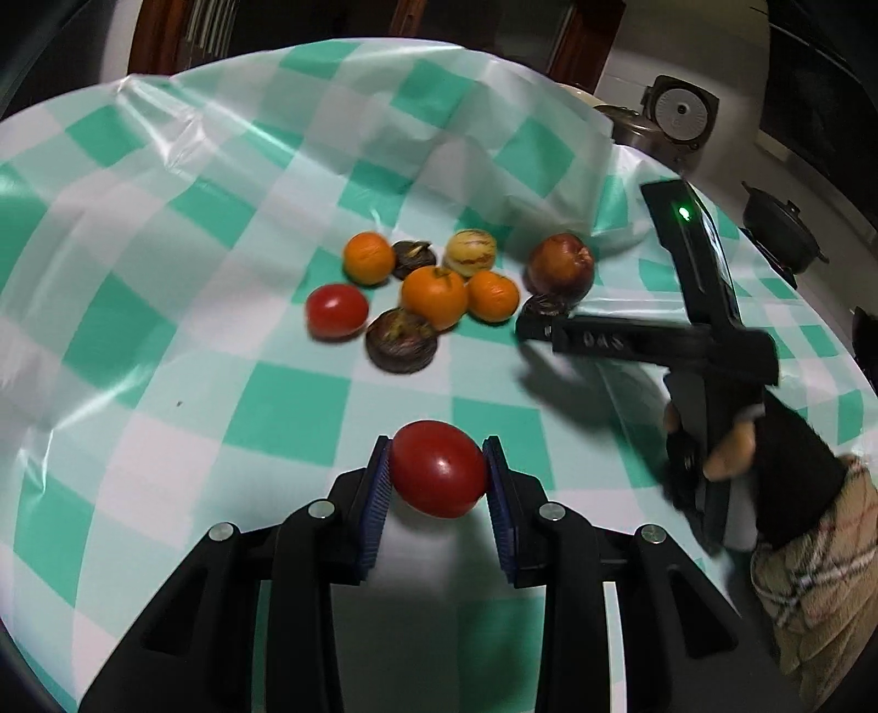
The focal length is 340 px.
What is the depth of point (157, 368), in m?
0.139
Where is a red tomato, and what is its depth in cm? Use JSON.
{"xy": [439, 469], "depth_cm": 10.5}
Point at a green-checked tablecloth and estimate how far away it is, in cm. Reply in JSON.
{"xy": [165, 329], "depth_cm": 14.4}
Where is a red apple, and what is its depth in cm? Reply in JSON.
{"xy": [561, 266], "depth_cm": 27.1}
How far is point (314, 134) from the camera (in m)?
0.235
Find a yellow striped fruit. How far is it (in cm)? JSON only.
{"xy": [471, 253], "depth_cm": 27.0}
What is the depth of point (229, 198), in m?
0.183
